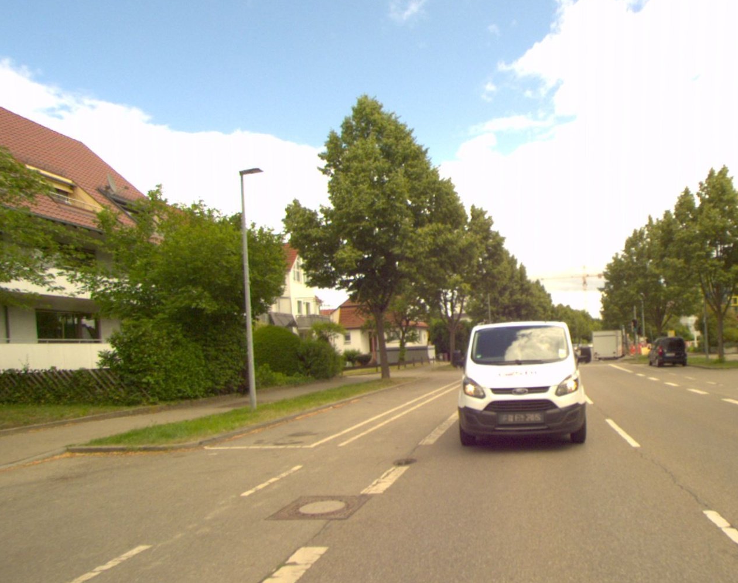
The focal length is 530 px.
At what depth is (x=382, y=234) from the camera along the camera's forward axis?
22522mm

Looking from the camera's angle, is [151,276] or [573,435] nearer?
[573,435]

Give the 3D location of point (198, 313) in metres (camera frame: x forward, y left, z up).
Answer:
(17.04, 4.69, -0.72)

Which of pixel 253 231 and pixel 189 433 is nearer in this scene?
pixel 189 433

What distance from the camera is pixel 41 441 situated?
11589mm

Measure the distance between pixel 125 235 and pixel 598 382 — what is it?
1768cm

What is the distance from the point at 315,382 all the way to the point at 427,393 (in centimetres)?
674

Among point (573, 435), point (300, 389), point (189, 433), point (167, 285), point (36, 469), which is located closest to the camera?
point (573, 435)

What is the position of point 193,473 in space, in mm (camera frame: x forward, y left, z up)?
(8226, 2436, -2666)

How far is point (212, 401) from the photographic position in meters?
17.6

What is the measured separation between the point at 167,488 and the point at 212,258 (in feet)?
32.0

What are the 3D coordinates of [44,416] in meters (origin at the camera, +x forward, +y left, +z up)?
(14.17, 7.27, -3.01)

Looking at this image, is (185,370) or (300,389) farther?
(300,389)

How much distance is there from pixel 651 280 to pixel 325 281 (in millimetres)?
26886

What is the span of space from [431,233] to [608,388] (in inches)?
354

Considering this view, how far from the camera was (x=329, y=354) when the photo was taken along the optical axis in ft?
85.6

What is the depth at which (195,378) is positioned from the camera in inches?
664

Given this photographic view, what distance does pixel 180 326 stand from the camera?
1662 centimetres

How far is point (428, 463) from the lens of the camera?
7.69m

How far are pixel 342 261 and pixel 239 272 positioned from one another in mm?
5231

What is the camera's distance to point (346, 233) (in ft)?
73.2

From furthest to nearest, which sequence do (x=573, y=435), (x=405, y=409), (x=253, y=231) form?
1. (x=253, y=231)
2. (x=405, y=409)
3. (x=573, y=435)

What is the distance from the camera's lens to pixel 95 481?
27.2ft
